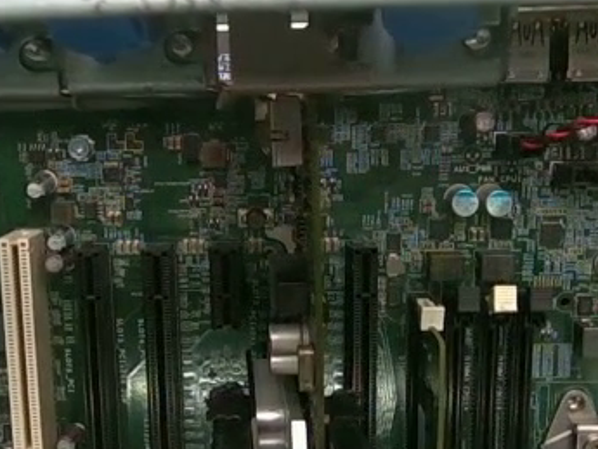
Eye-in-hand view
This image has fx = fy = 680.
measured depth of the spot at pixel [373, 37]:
9.3 cm
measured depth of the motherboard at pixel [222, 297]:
20.4 cm
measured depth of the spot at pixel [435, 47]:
9.4 cm
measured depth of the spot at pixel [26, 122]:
20.0 cm
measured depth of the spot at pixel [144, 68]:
9.4 cm
